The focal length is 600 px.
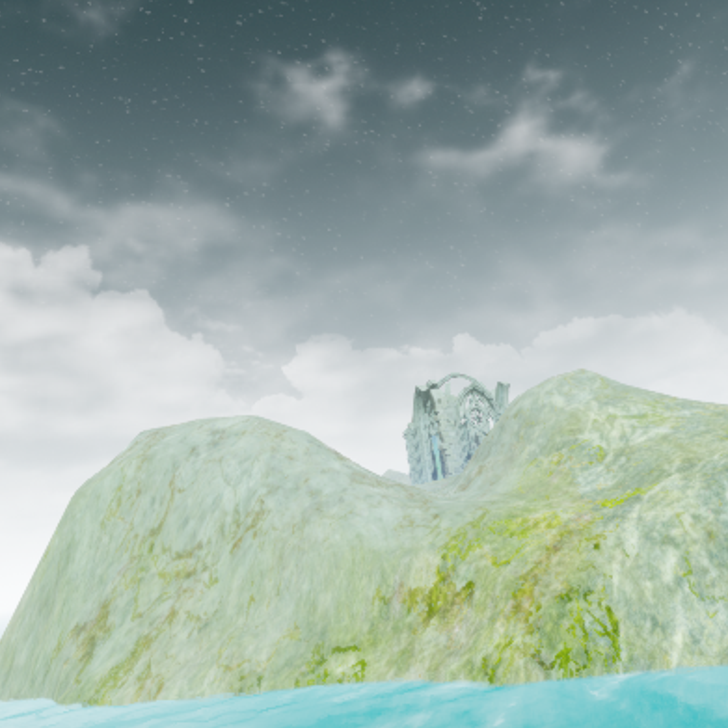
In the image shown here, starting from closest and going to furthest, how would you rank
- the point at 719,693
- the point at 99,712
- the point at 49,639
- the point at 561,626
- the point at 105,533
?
the point at 719,693
the point at 561,626
the point at 99,712
the point at 49,639
the point at 105,533

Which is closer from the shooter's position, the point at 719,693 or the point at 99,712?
the point at 719,693

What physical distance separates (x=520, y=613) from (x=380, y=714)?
3.33 meters

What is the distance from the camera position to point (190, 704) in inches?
574

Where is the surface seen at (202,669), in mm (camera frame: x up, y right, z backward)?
(-7325, -3778, -15502)

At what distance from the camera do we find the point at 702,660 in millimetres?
9851

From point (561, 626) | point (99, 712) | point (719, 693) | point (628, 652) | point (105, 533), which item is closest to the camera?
point (719, 693)

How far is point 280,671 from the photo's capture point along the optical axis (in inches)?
572

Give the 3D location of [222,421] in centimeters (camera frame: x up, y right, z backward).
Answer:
(-230, -549, -2472)

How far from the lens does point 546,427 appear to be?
19.8 metres

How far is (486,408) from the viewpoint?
4855 centimetres

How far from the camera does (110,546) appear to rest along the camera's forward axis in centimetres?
2107

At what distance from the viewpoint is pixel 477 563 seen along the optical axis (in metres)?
14.1

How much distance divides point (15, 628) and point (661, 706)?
19412mm

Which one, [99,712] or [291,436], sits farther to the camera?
[291,436]

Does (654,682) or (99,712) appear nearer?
(654,682)

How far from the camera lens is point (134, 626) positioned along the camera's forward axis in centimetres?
1804

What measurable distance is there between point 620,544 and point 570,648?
243 cm

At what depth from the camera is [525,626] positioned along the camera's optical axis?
11.7 m

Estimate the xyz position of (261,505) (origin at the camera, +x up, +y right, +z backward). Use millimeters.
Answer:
(-4311, -2999, -19015)

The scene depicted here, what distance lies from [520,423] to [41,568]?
1685cm

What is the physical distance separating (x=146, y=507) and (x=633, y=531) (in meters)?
16.0

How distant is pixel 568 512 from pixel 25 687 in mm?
16716
